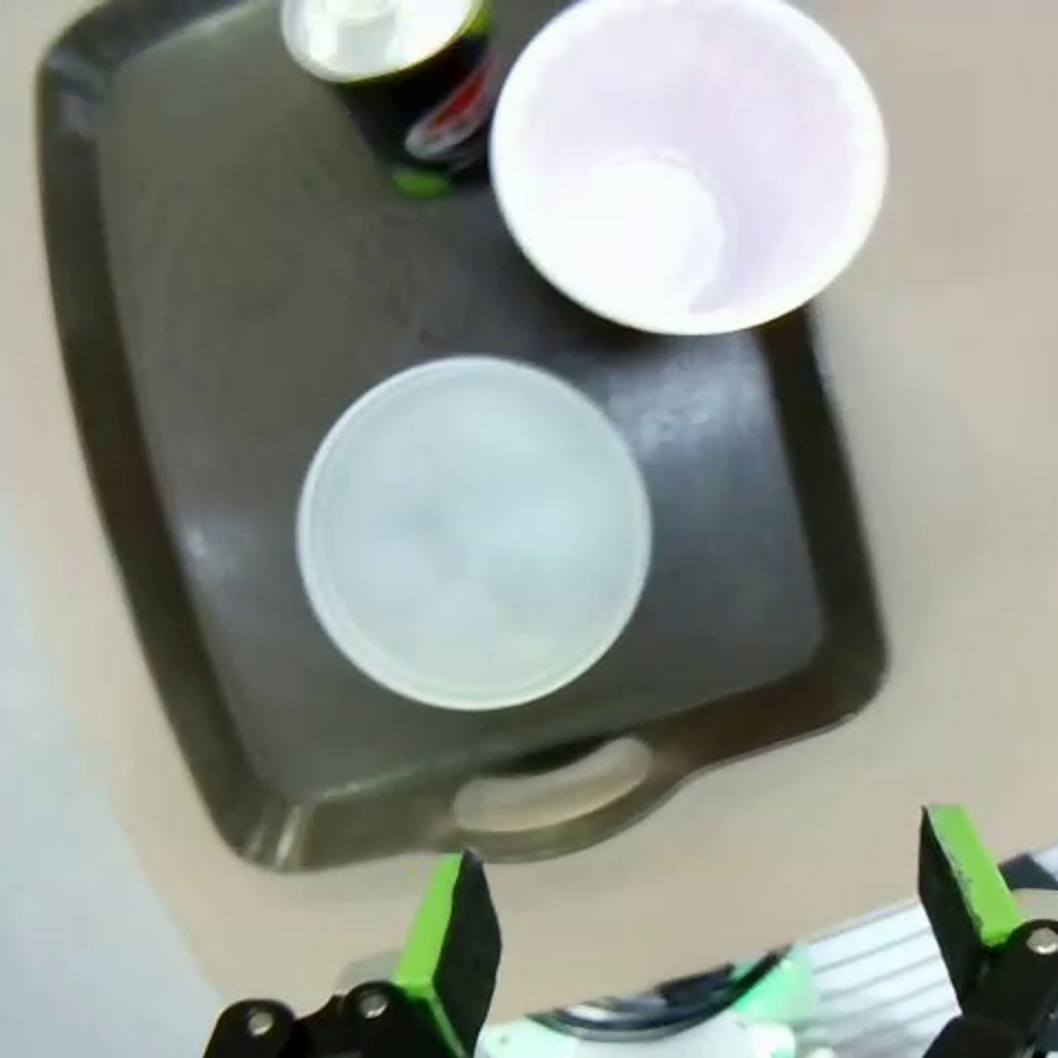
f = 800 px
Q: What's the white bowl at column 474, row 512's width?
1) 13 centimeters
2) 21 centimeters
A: 1)
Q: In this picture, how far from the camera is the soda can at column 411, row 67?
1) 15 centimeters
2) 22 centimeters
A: 1)
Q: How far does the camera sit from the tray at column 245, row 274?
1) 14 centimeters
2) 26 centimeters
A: 2)
